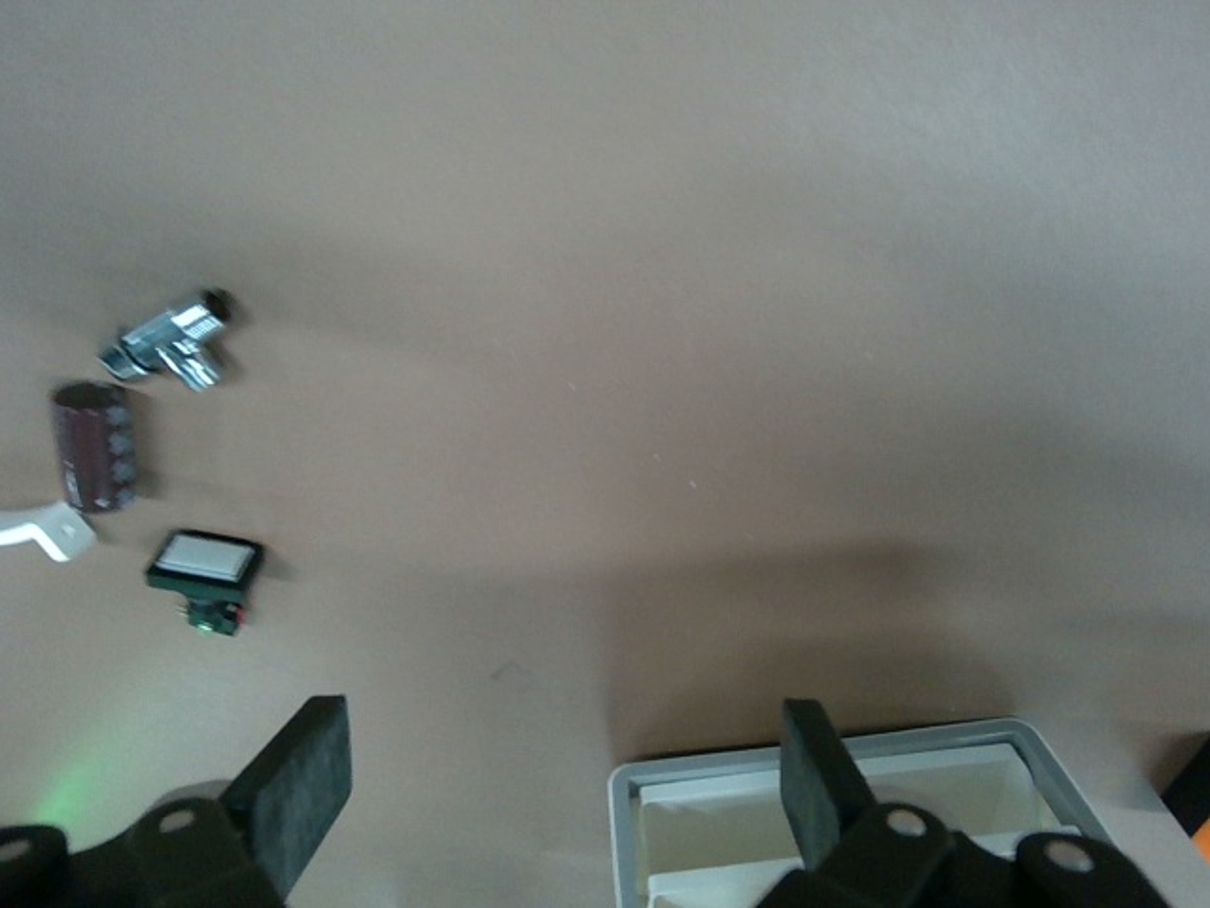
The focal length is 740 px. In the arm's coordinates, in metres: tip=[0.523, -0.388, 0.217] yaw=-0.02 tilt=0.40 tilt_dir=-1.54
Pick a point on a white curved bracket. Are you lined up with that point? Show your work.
White curved bracket: pixel (57, 528)
Where the gripper would land: (577, 375)
Offset right in the image ~ -0.277 m
Offset up in the image ~ -0.072 m
Image right, in the arm's axes = (cos(yaw), sin(yaw)) = (cos(-0.02), sin(-0.02)) = (1.000, -0.020)
Image up, in the arm's axes = (-sin(yaw), cos(yaw)) = (0.020, 1.000)
Move = offset right * image right + offset up * image up = -0.277 * (1.000, -0.020) + (-0.072) * (0.020, 1.000) = (-0.278, -0.066) m
Goal = tip + move = (0.523, -0.388) + (-0.278, -0.066) = (0.245, -0.454) m
Distance to move = sqrt((-0.278)**2 + (-0.066)**2) = 0.286 m
Lined up (within 0.02 m)? 0.286 >= 0.02, so no
